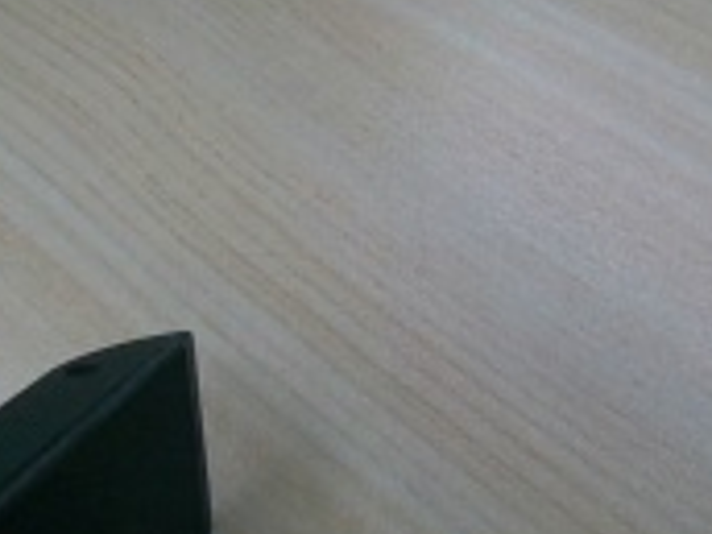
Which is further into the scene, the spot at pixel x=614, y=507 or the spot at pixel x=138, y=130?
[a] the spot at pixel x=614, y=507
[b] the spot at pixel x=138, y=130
[b] the spot at pixel x=138, y=130
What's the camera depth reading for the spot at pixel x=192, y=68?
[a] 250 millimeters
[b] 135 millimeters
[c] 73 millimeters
[b] 135 millimeters
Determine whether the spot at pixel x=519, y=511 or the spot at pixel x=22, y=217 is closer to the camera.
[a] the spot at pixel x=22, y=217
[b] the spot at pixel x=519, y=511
[b] the spot at pixel x=519, y=511
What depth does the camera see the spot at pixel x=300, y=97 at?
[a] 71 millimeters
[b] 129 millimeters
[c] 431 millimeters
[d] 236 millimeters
[b] 129 millimeters
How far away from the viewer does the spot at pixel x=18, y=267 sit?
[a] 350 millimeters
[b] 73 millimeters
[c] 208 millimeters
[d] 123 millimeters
[d] 123 millimeters
